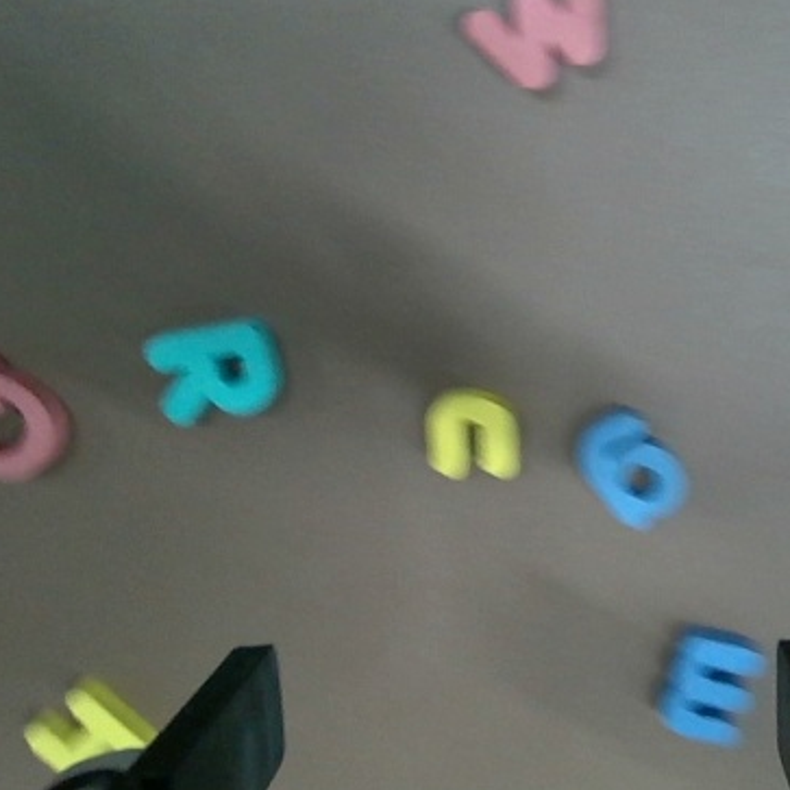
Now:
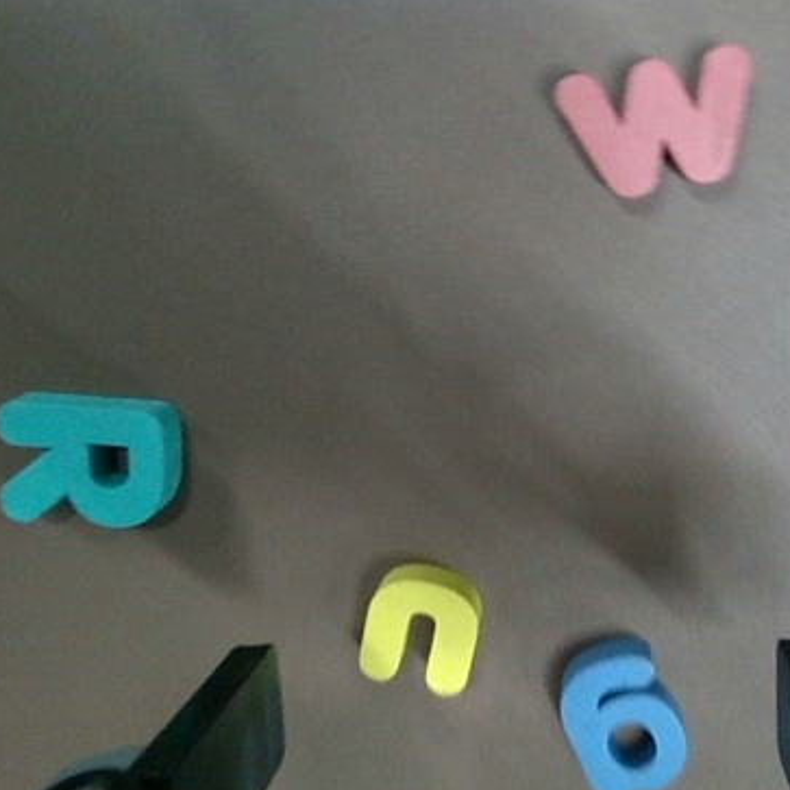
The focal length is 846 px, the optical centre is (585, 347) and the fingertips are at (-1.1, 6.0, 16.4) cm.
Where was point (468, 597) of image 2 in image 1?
[502, 405]
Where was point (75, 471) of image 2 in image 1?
[209, 380]
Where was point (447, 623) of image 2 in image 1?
[490, 425]
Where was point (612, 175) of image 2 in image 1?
[518, 75]
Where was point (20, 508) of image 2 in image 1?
[178, 413]
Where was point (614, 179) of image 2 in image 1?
[520, 78]
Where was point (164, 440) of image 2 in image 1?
[264, 345]
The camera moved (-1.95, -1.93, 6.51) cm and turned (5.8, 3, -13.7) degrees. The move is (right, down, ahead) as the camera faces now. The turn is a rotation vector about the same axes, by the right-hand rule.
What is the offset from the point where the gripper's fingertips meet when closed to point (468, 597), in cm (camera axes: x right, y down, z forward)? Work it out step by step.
Match in image 1: (502, 405)
Lens distortion: small
Corrected for the turn = (502, 405) rotated by (-5.8, -3, 13.7) degrees = (434, 465)
Parallax in y = 465 - 597 = -132 px
Pixels from centre = 465 - 347 = 118 px
Depth = (focal length * move down - pixels from centre * move ahead) / parallax = (846 * (-1.93) - 118 * 6.51) / (-132) = (-1632.78 - 768.18) / (-132) = -2400.96 / (-132) = 18.2 cm
Right of the camera = (x - centre x) * depth / focal length = (468 - 585) * 18.2 / 846 = -2.5 cm
Down from the camera = (y - centre y) * depth / focal length = (597 - 347) * 18.2 / 846 = 5.4 cm
Offset = (right, down, depth) - fingertips = (-2.5, 5.4, 18.2) - (-1.1, 6.0, 16.4) = (-1.4, -0.6, 1.8) cm
If I closed now, would that point be between the fingertips? no
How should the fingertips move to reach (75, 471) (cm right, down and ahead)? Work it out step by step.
Match in image 1: (209, 380)
Lens distortion: small
Corrected for the turn = (209, 380) rotated by (-5.8, -3, 13.7) degrees = (146, 369)
Parallax in y = 369 - 471 = -102 px
Pixels from centre = 369 - 347 = 22 px
Depth = (focal length * move down - pixels from centre * move ahead) / parallax = (846 * (-1.93) - 22 * 6.51) / (-102) = (-1632.78 - 143.22) / (-102) = -1776 / (-102) = 17.4 cm
Right of the camera = (x - centre x) * depth / focal length = (75 - 585) * 17.4 / 846 = -10.5 cm
Down from the camera = (y - centre y) * depth / focal length = (471 - 347) * 17.4 / 846 = 2.6 cm
Offset = (right, down, depth) - fingertips = (-10.5, 2.6, 17.4) - (-1.1, 6.0, 16.4) = (-9.4, -3.4, 1.0) cm
If I closed now, would that point be between the fingertips? no
